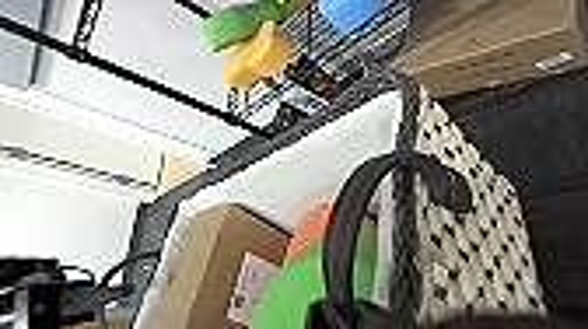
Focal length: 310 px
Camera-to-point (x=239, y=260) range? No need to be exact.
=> Approximately 39 cm.
